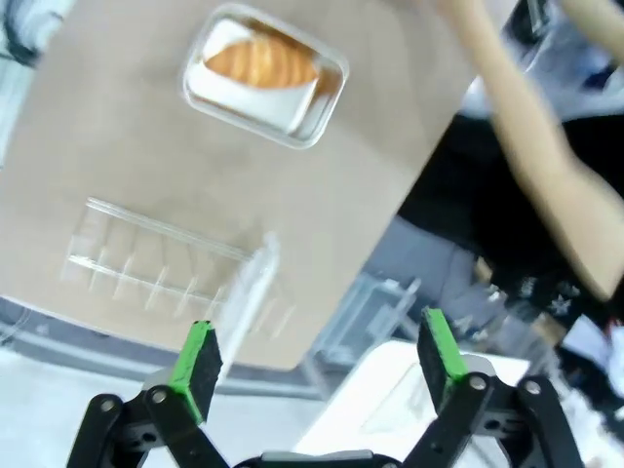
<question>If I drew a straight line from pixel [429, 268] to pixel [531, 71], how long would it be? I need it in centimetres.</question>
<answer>143 centimeters</answer>
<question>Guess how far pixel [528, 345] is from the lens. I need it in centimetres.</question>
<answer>299 centimeters</answer>
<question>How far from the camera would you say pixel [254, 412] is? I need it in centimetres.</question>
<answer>179 centimeters</answer>
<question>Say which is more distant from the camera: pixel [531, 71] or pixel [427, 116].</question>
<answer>pixel [531, 71]</answer>
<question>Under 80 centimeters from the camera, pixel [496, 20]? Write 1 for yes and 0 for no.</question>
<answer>1</answer>
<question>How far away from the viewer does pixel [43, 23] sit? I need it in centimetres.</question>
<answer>28 centimeters</answer>
